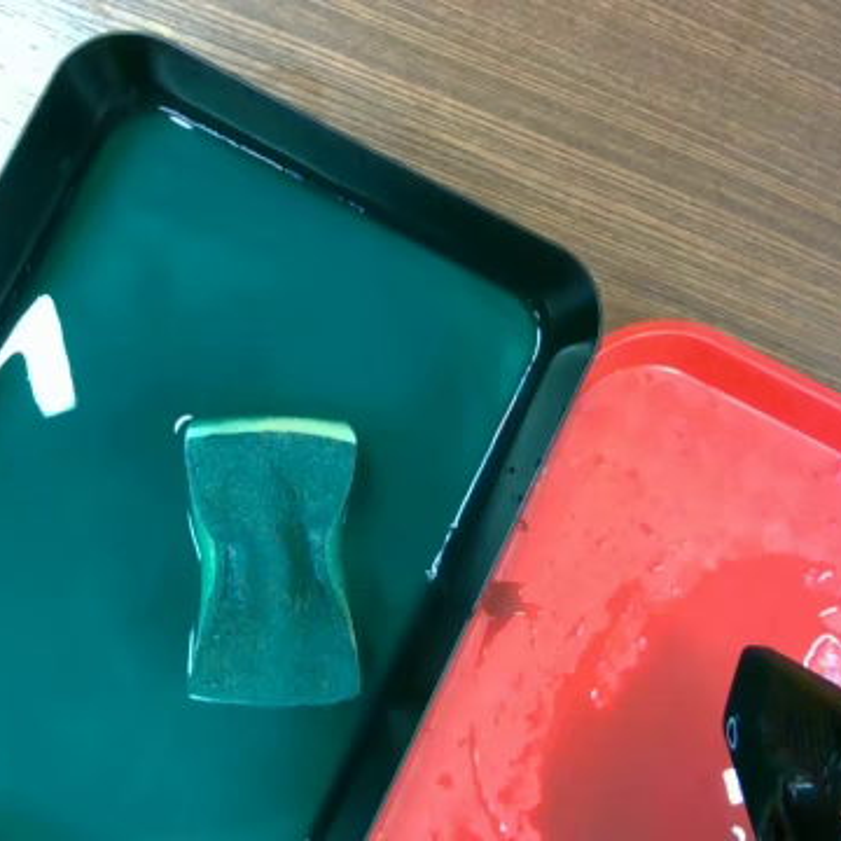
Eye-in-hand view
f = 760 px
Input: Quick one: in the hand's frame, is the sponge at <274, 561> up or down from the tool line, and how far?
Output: The TCP, moving up or down in the gripper frame to center on the sponge at <274, 561>, needs to go 0.073 m down.
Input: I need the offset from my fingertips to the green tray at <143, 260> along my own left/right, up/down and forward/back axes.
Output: Roughly 0.072 m to the left, 0.007 m up and 0.190 m forward.
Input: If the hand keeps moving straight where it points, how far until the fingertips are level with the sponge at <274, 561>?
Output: The sponge at <274, 561> is 0.125 m ahead.
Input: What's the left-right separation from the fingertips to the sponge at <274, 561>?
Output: 0.024 m to the left or so.
